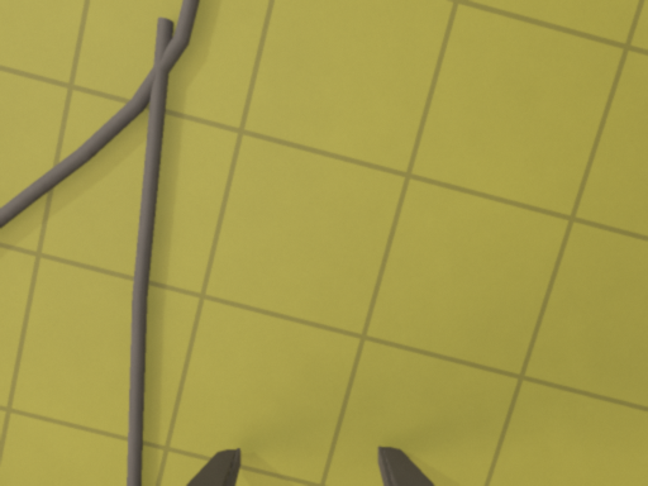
Input: What's the depth to the point at column 392, row 146? I need it in centimeters. A rough figure will do.
Output: The point at column 392, row 146 has a depth from the camera of 9 cm.
Input: What's the distance from my viewpoint to the point at column 86, row 260? I need it in centimeters. A rough figure will do.
Output: The range from the camera to the point at column 86, row 260 is 9 cm.
Input: Depth to the point at column 346, row 353, please. I need it in centimeters. A rough figure will do.
Output: The distance from the camera to the point at column 346, row 353 is 9 cm.
Input: Estimate the distance that separates the point at column 414, row 168 and the point at column 217, row 356. I need it in centimeters. A rough figure will do.
Output: From the point at column 414, row 168 to the point at column 217, row 356 it is 6 cm.
Input: Work out how far the point at column 217, row 356 is from the camera's viewpoint. I need it in centimeters. A rough figure will do.
Output: The point at column 217, row 356 appears at a camera distance of 9 cm.
